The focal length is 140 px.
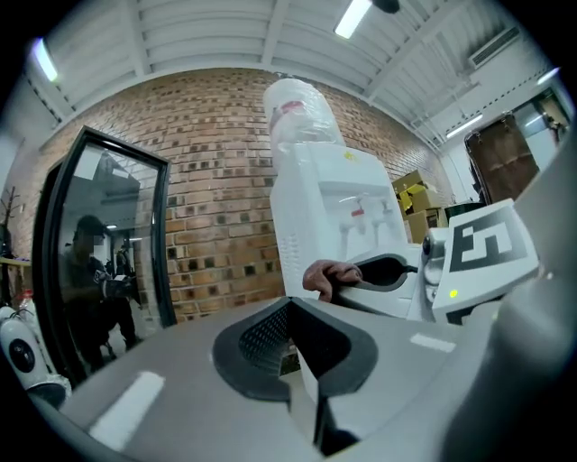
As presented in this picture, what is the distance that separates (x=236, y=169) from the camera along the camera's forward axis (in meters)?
0.635

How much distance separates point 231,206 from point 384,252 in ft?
1.976

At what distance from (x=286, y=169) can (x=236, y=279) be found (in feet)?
1.568

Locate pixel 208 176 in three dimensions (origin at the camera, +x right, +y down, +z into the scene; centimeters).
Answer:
(-38.4, -26.4, 58.7)

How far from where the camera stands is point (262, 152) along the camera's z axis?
2.284 ft

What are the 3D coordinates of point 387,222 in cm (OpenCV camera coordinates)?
(23.2, -1.8, 27.6)

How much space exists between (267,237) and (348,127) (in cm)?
123.8

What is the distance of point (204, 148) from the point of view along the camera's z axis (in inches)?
23.71

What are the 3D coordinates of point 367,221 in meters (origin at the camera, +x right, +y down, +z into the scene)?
(0.195, -0.021, 0.305)

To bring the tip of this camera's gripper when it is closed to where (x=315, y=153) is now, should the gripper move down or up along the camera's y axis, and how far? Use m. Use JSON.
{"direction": "up", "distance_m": 0.209}

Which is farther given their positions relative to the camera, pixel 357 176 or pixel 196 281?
pixel 196 281

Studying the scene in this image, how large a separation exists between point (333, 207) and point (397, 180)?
0.757 metres

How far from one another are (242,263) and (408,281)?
1.862 ft

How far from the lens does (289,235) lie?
0.346 meters

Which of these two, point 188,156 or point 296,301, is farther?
point 188,156

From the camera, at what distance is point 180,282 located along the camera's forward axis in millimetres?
470

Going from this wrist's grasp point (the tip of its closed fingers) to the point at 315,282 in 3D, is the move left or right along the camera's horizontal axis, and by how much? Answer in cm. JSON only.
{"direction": "right", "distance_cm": 2.2}

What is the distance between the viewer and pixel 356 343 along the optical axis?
4.5cm

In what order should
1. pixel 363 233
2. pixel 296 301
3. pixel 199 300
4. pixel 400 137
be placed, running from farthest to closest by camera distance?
pixel 400 137 > pixel 199 300 > pixel 363 233 > pixel 296 301

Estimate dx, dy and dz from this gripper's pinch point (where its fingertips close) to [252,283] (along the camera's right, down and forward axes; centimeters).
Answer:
(-15.8, 18.0, 45.1)

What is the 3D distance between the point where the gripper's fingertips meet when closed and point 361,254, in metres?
0.113

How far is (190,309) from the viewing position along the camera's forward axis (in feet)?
1.504

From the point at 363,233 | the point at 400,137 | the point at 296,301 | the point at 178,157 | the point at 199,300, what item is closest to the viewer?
the point at 296,301

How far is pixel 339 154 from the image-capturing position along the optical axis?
273 millimetres

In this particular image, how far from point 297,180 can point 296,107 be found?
30.0 cm

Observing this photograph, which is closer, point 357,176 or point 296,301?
point 296,301

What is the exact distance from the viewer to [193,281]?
1.599 feet
